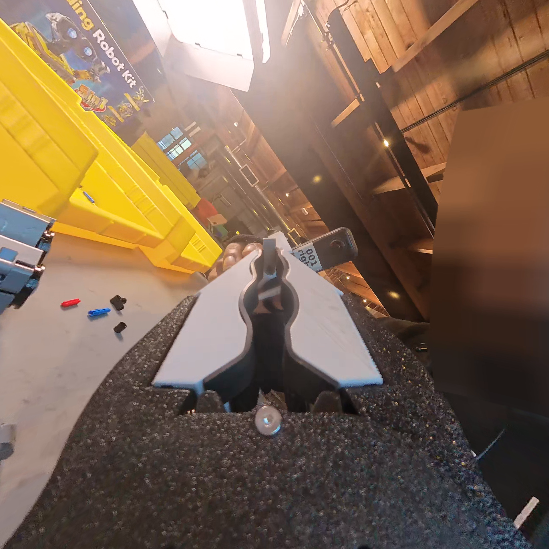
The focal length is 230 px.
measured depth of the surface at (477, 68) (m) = 1.99
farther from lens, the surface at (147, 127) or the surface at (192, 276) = surface at (147, 127)
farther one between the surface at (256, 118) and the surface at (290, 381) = surface at (256, 118)
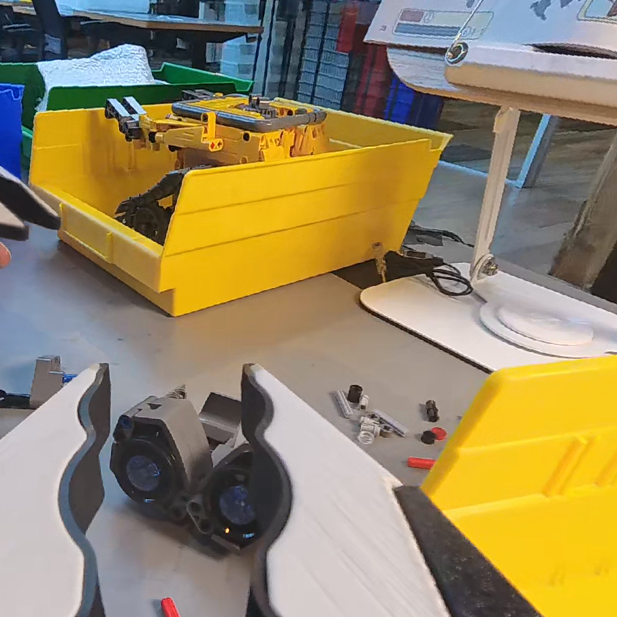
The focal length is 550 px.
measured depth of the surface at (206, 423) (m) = 0.26
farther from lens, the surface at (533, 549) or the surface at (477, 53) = surface at (477, 53)
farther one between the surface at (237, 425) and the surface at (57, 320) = surface at (57, 320)
